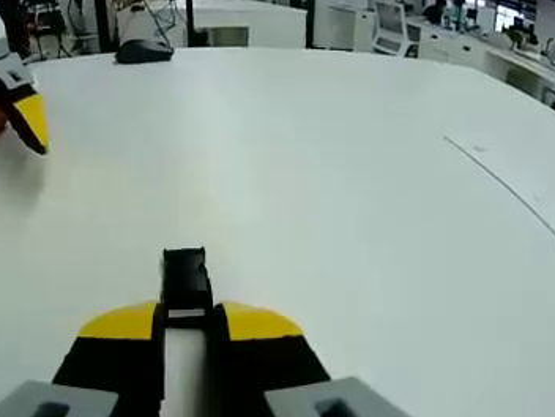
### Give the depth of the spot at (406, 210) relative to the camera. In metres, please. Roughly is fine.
0.22

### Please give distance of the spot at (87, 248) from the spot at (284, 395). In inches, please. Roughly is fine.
5

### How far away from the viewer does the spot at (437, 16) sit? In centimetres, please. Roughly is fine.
366

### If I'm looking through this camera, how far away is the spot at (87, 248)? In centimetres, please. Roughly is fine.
15

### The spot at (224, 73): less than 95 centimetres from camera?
yes

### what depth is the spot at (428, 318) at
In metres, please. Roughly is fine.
0.15

